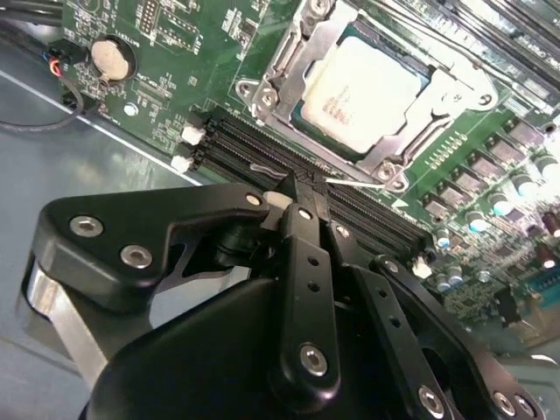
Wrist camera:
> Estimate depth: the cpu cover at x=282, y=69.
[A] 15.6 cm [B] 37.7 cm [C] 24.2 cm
[A] 15.6 cm
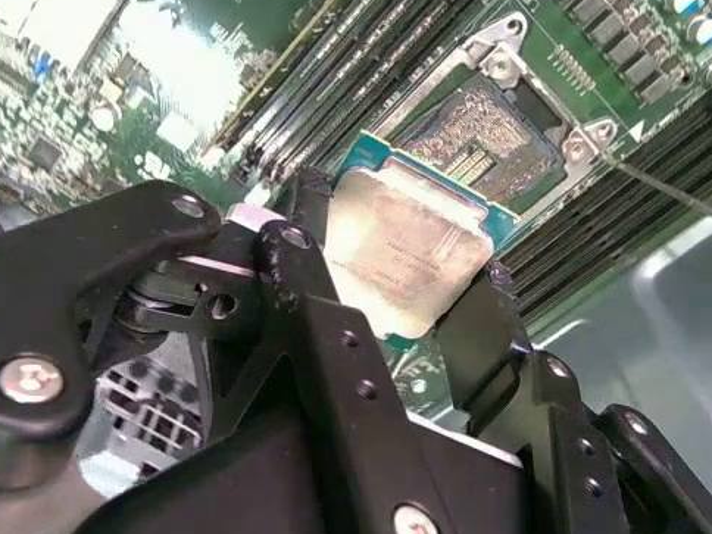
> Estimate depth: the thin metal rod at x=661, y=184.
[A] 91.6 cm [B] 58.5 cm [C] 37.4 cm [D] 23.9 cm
[D] 23.9 cm
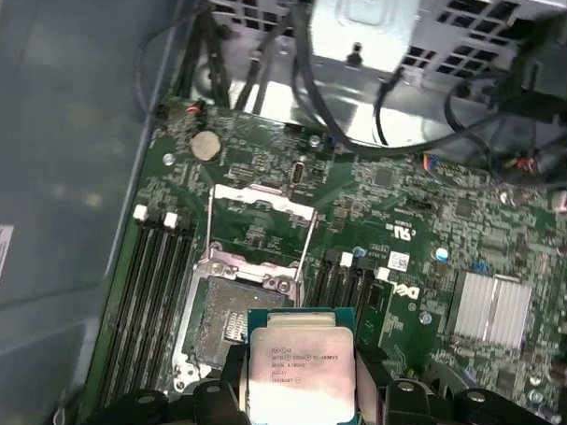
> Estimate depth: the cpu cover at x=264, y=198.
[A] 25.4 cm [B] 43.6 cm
[A] 25.4 cm
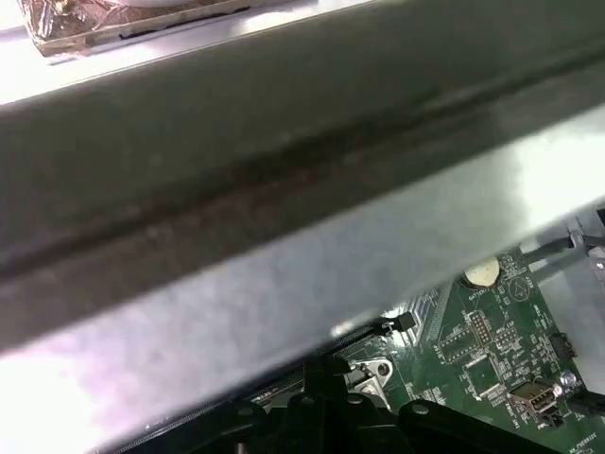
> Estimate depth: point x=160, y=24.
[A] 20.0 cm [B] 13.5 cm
[A] 20.0 cm
